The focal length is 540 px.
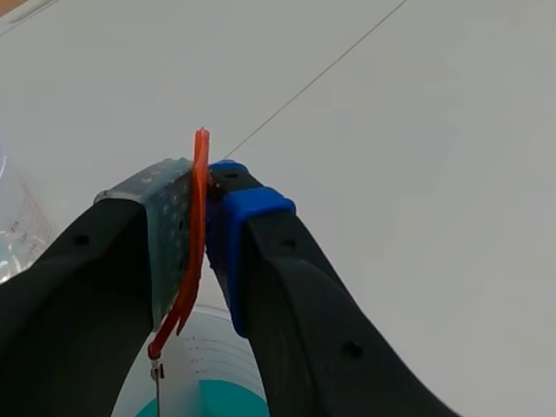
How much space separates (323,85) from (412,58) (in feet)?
0.225

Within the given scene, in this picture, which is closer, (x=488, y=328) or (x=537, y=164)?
(x=488, y=328)

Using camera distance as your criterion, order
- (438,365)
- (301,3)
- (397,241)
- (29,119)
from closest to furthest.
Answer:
(438,365), (397,241), (29,119), (301,3)

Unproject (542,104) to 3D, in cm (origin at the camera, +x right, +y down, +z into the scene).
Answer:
(17.2, -6.8, 35.0)

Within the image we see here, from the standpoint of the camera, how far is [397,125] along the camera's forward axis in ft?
1.151

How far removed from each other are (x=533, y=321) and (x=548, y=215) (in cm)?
6.6

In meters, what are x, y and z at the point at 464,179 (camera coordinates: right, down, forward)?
(0.111, -0.017, 0.323)

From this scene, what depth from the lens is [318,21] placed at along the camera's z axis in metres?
0.416

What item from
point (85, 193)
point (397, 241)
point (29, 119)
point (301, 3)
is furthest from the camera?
point (301, 3)

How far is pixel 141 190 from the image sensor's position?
104 mm

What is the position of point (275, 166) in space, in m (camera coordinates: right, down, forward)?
(-0.002, -0.027, 0.340)

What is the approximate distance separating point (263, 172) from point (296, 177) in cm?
2.1

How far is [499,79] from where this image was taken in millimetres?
365

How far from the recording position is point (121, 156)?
1.167ft

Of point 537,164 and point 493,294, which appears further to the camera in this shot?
point 537,164

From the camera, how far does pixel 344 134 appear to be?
35.0cm

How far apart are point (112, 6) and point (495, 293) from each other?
0.376 meters

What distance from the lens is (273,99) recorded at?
37.4cm

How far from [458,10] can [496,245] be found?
206mm

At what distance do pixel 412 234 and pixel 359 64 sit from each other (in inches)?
5.63

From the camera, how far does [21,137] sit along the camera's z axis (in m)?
0.372

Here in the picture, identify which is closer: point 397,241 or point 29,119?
point 397,241

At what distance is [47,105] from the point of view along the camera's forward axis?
38.8cm
